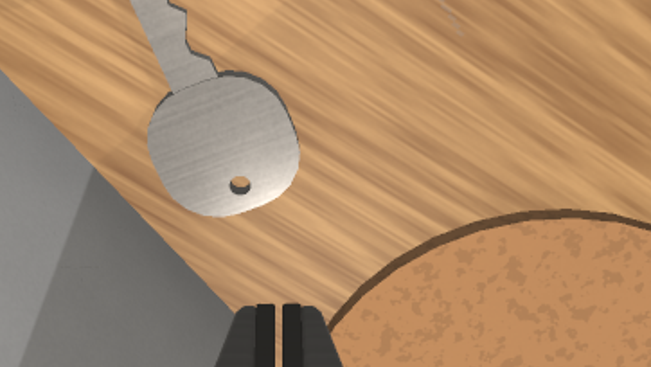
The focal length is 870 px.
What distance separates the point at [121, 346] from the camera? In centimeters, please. 13.3
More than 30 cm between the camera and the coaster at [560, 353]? no
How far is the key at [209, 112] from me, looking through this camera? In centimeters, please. 15.6
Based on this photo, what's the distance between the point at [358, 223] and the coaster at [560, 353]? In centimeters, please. 5.0
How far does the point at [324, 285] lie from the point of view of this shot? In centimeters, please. 17.7
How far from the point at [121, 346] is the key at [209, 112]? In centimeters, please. 4.5
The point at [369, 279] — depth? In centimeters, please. 17.6
